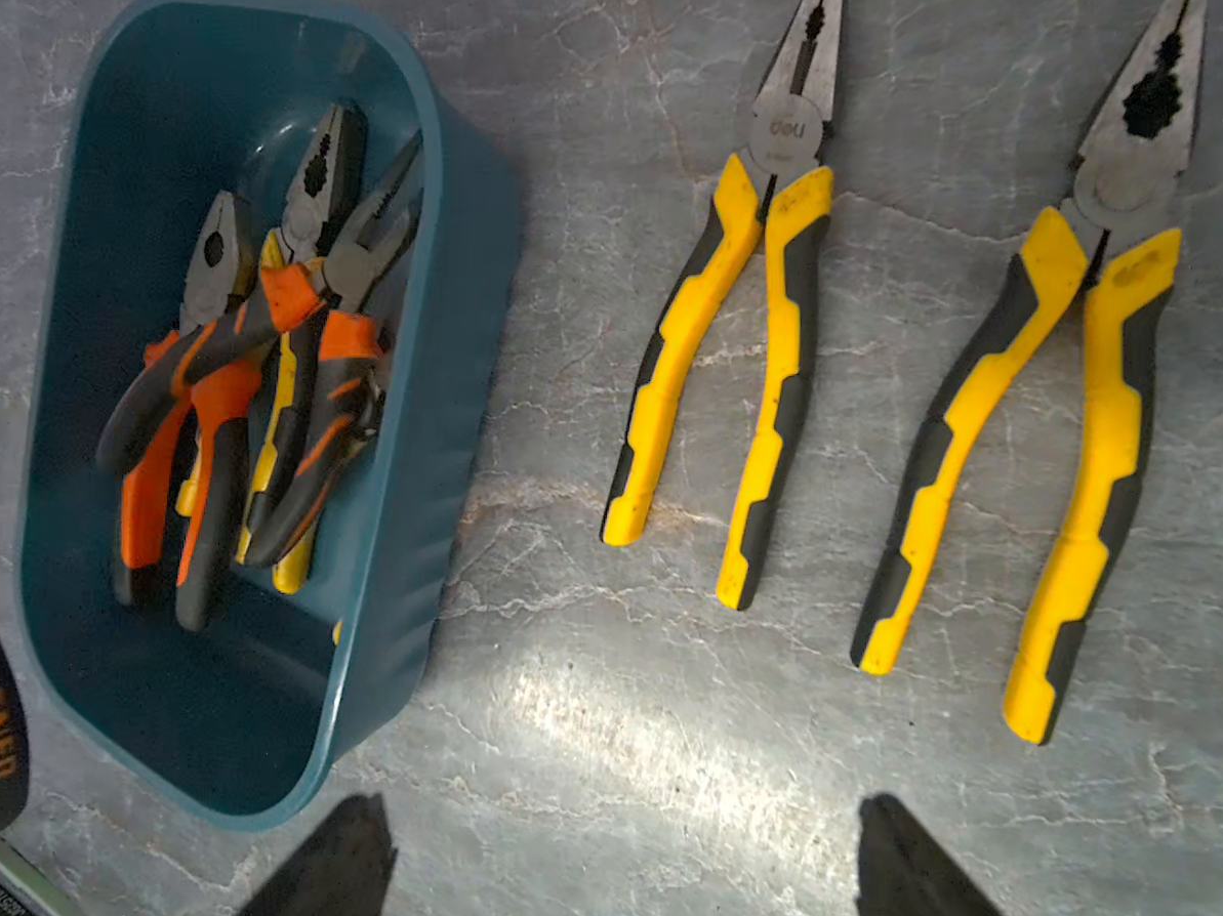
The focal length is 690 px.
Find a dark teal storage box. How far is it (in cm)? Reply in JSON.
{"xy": [233, 707], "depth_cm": 27.8}
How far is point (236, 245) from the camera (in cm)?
27.0
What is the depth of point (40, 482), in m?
0.27
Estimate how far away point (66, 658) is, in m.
0.27
